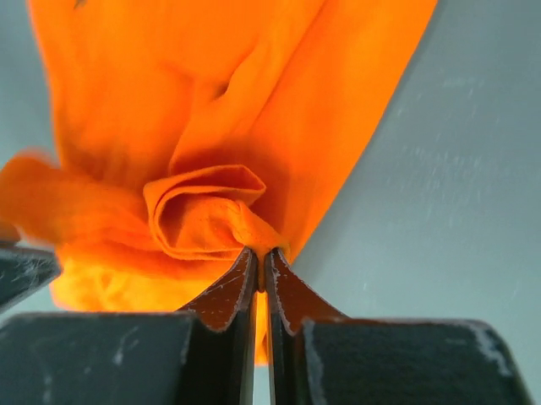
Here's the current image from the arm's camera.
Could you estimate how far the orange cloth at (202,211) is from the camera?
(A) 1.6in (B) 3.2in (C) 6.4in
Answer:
C
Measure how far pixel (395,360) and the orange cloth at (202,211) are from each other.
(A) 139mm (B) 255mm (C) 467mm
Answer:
A
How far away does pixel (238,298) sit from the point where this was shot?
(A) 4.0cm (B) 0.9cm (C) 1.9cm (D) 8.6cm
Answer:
D
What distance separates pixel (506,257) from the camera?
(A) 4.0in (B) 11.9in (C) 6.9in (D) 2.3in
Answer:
C
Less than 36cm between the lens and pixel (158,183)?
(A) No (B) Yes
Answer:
B
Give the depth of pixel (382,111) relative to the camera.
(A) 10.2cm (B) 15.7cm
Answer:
B
